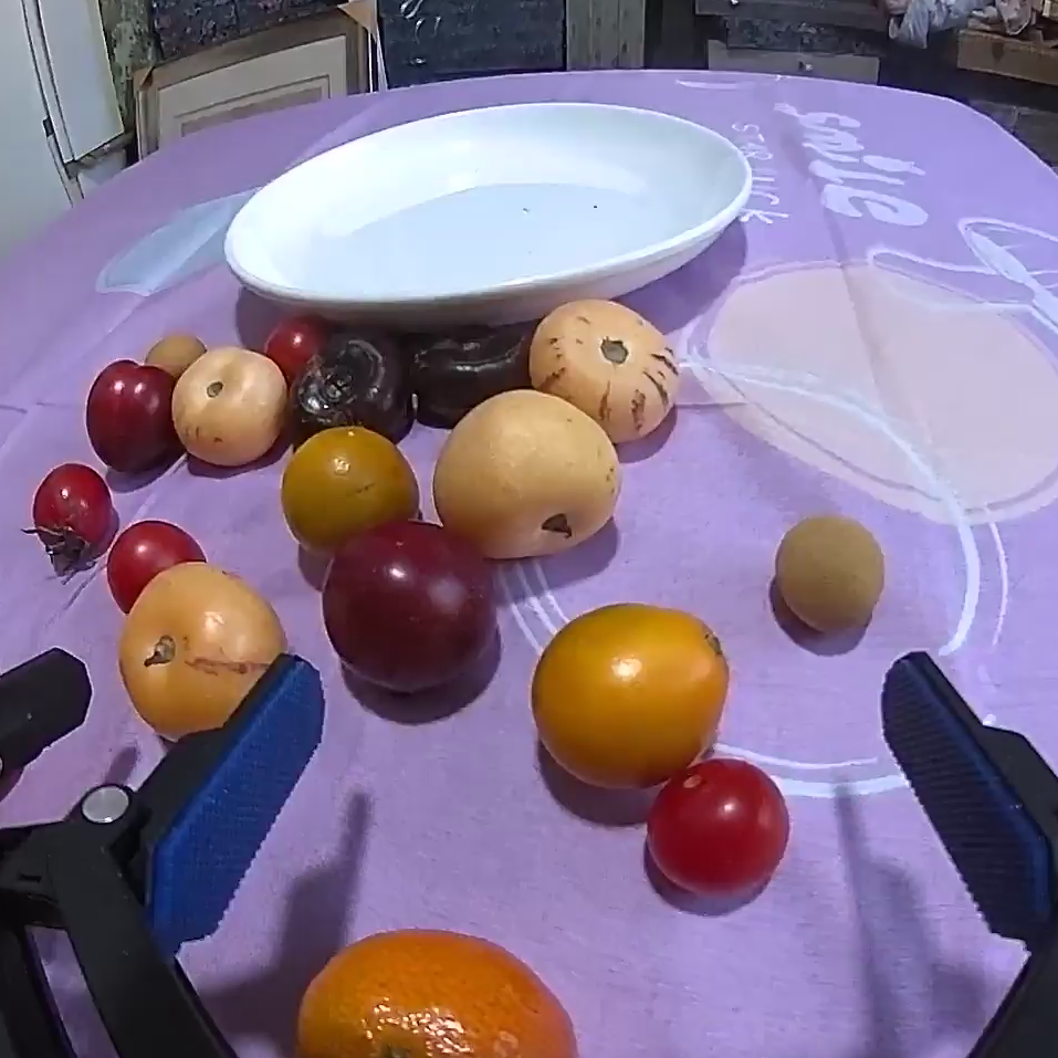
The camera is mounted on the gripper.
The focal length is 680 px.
Going by the photo, to move the yellow-orange tomato located at column 632, row 683 to where the orange-yellow fruit located at column 442, row 1033 is, would you go right or left?
left
Say whether the yellow-orange tomato located at column 632, row 683 appears up or down from the orange-yellow fruit located at column 442, row 1033 in the image.
up
Is the yellow-orange tomato located at column 632, row 683 too wide for a parallel gripper with a 5 centimeters stroke? Reply YES or NO.
NO
Judging by depth from the camera, is the yellow-orange tomato located at column 632, row 683 farther or closer than the orange-yellow fruit located at column 442, row 1033?
farther
